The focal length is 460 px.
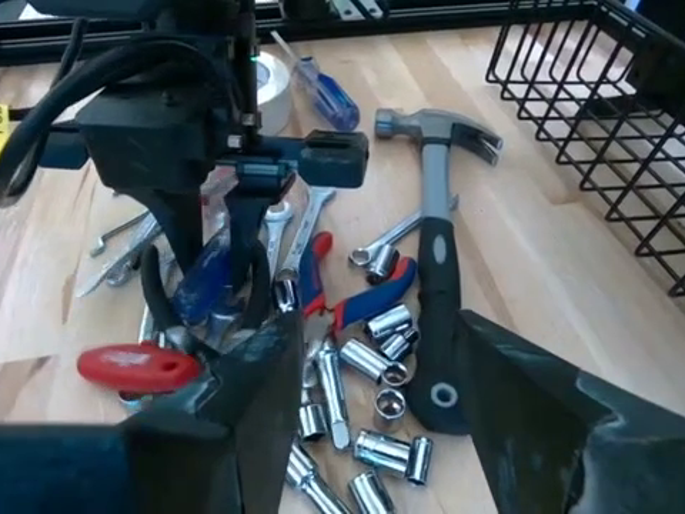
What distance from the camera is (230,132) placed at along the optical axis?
0.728 feet

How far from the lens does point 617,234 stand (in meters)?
0.347

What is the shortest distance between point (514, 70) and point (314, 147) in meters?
0.365

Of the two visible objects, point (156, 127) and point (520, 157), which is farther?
point (520, 157)

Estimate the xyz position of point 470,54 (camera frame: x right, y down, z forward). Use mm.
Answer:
(147, -233, 533)

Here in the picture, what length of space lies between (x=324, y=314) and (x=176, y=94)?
144 mm

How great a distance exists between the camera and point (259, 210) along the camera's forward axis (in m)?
0.261

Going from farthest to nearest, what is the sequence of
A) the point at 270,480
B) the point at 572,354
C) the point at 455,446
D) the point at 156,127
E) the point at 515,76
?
the point at 515,76 → the point at 572,354 → the point at 455,446 → the point at 156,127 → the point at 270,480

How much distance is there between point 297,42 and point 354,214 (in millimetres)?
302

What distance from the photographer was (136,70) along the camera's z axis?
203mm

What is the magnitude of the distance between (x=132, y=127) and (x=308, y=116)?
26.9cm

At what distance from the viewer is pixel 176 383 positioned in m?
0.237

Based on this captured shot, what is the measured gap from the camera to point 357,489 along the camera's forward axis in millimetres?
217

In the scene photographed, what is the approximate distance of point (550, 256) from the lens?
13.03 inches

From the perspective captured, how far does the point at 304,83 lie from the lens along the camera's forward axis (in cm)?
45.3

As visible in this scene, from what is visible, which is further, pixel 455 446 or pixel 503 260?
pixel 503 260

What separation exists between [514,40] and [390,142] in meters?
0.272

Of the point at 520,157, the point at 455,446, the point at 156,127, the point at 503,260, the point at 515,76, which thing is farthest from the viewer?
the point at 515,76

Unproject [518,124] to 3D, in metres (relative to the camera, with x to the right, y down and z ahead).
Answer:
(0.167, -0.126, 0.441)

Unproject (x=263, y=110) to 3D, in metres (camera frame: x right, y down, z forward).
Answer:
(-0.068, -0.125, 0.392)

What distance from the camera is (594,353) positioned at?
0.918 ft

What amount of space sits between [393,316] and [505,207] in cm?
15.0

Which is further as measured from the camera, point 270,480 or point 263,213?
point 263,213
